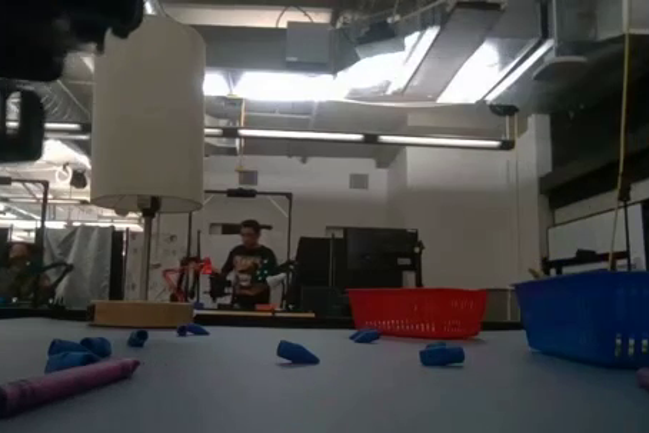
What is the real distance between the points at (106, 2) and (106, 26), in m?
0.011
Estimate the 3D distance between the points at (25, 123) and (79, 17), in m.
0.059
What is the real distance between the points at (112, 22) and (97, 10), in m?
0.008
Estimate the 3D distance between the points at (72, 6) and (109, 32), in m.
0.023
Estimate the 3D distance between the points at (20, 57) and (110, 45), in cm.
7.0
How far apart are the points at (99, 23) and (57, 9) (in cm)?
1.9
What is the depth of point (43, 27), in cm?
14.1
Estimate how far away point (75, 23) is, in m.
0.235
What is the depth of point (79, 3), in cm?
22.5
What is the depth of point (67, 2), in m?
0.223
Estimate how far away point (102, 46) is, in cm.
24.6
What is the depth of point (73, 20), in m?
0.234
